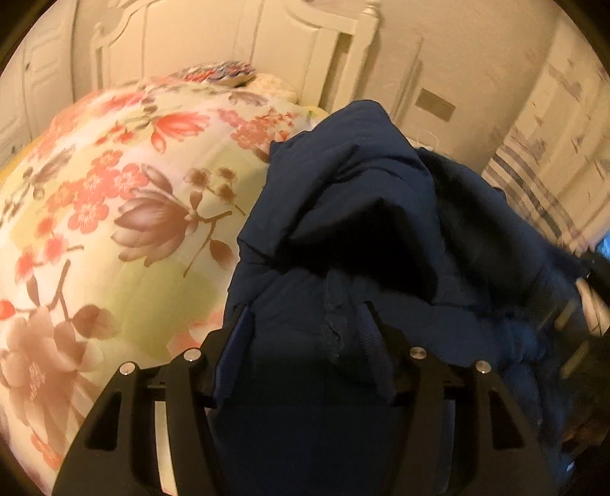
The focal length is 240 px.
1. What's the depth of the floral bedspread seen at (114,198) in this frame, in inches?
Looks like 4.1 inches.
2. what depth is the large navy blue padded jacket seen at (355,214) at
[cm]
Somewhere near 11.1 centimetres.
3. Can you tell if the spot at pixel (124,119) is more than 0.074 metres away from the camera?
Yes.
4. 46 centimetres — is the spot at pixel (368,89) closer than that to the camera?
No.
